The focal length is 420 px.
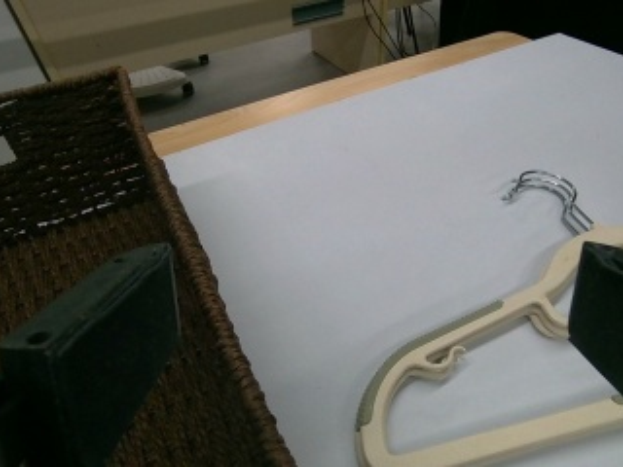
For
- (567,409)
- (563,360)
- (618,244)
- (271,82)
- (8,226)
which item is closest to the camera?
(567,409)

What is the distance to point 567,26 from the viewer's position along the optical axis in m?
0.99

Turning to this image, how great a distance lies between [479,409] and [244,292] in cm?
17.4

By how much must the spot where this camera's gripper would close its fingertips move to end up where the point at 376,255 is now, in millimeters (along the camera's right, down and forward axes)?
(37, 10, 216)

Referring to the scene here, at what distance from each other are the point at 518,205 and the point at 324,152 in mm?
193

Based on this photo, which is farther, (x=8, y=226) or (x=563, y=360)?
(x=8, y=226)

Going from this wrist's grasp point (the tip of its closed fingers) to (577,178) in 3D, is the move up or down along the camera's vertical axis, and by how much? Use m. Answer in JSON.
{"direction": "up", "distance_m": 0.059}

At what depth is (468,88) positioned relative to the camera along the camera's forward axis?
515mm

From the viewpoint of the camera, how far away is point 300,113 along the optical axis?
497 millimetres

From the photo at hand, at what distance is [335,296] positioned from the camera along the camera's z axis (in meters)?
0.30

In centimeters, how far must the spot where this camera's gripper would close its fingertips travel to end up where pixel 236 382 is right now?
5.4

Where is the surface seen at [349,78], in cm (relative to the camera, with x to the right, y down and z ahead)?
(5.5, -22.1, 60.0)

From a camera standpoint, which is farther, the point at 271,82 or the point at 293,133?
the point at 271,82

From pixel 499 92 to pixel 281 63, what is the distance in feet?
5.73

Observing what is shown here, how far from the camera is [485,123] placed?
45.5cm

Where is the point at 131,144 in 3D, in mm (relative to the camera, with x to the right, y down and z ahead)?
(-150, -74, 360)

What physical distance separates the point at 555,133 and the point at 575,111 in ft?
0.18

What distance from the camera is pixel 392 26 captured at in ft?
5.70

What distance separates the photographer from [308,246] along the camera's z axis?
1.122ft

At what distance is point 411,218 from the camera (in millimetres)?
355

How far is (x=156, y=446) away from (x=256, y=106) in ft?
1.42

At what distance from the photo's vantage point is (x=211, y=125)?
530 mm

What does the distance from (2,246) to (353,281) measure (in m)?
0.29

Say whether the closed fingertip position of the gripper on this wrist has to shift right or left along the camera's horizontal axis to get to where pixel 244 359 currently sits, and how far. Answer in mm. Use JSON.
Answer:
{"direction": "left", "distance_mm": 35}

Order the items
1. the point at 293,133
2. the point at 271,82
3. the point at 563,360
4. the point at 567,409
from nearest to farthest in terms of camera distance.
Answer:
the point at 567,409 < the point at 563,360 < the point at 293,133 < the point at 271,82

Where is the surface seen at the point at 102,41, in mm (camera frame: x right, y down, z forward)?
(-625, -576, 1286)

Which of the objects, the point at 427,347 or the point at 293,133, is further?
the point at 293,133
